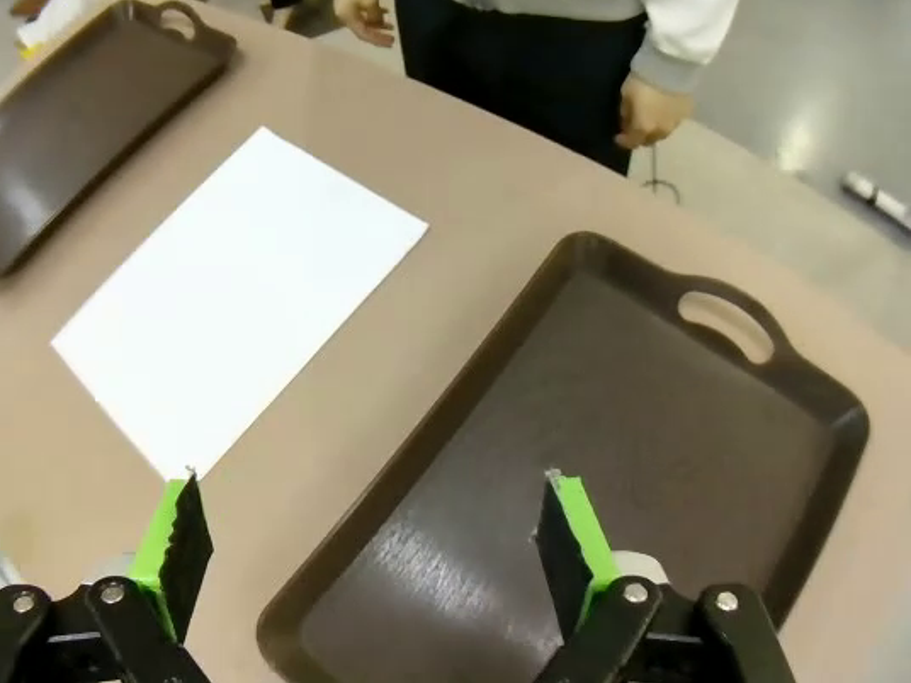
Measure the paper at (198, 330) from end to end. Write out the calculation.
Real size ≈ 29.3 cm
Edge pixels: (115, 421), (341, 175)
Size in the image = √((341 − 115)² + (421 − 175)²) = 334 px
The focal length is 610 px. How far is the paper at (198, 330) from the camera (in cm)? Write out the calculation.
Depth = focal length × real size ÷ size in the image = 610 × 29.3 ÷ 334 = 53.5 cm
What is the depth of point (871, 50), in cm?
164.3
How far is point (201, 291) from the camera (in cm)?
51.8
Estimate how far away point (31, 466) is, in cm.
47.1
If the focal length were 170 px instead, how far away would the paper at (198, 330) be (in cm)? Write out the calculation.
Depth = focal length × real size ÷ size in the image = 170 × 29.3 ÷ 334 = 14.9 cm
